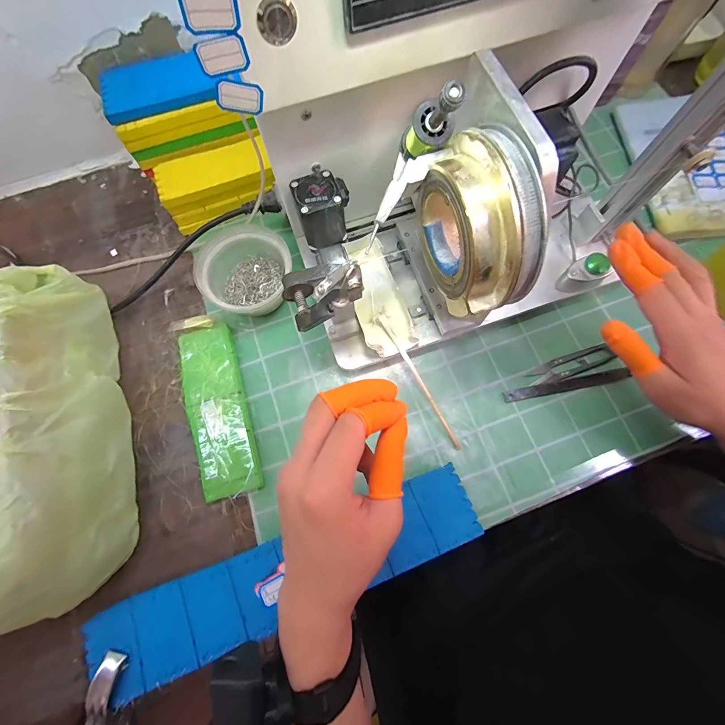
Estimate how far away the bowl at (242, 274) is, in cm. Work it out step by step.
Endpoints: (192, 269), (291, 269)
True size ~ 11.2 cm
Apparent size = 291 - 192 = 99 px
Focal length ~ 340 px
Distance from the camera = focal length * true size / apparent size = 340 * 11.2 / 99 = 38.5 cm
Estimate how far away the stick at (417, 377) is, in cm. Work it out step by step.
Endpoints: (379, 314), (461, 448)
True size ~ 16.0 cm
Apparent size = sqrt((461 - 379)**2 + (448 - 314)**2) = 157 px
Distance from the camera = focal length * true size / apparent size = 340 * 16.0 / 157 = 34.6 cm
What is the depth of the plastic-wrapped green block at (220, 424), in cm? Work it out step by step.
Endpoints: (201, 327), (236, 496)
True size ~ 17.9 cm
Apparent size = sqrt((236 - 201)**2 + (496 - 327)**2) = 173 px
Distance from the camera = focal length * true size / apparent size = 340 * 17.9 / 173 = 35.2 cm
